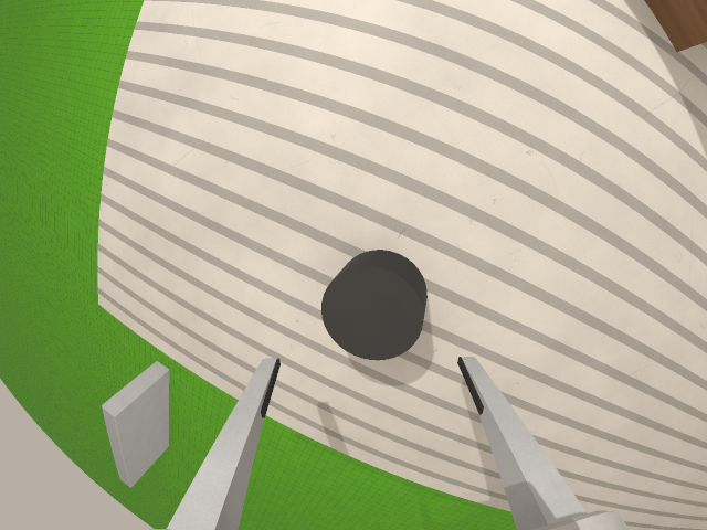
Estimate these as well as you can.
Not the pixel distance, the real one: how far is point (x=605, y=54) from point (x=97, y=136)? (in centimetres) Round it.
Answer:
165 cm.
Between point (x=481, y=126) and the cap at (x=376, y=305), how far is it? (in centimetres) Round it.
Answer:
10 cm.
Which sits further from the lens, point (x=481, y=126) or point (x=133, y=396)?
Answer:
Point (x=133, y=396).
